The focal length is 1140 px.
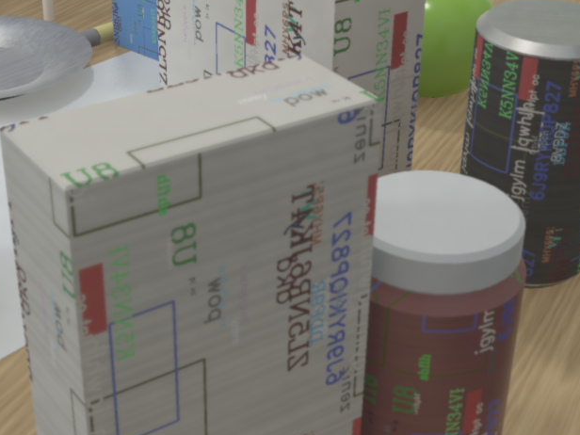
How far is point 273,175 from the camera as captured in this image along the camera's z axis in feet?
0.993

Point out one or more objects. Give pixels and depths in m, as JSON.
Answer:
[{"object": "jar", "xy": [438, 341], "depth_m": 0.356}, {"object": "plate", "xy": [2, 57], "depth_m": 0.750}, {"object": "can", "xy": [545, 122], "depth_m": 0.487}]

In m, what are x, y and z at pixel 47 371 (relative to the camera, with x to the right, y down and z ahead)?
(-0.068, 0.043, 0.318)

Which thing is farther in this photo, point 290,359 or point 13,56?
point 13,56

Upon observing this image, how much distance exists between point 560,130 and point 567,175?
0.023m

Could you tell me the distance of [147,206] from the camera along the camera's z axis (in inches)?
11.12

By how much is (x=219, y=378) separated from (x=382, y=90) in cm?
28.0

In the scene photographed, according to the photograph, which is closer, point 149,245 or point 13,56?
point 149,245

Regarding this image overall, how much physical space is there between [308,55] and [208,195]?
27.7 cm

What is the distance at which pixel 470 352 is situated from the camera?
36.1cm

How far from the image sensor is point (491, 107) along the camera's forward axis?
1.632 ft

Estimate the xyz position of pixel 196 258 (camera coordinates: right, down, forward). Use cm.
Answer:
(-2.5, 1.1, 29.9)

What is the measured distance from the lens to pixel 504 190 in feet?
1.671

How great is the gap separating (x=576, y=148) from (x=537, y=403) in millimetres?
114

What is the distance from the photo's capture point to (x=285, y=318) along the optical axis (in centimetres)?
33.0

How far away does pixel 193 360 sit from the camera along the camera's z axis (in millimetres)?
315

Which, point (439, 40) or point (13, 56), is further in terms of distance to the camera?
point (13, 56)

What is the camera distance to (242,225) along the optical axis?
0.304 metres
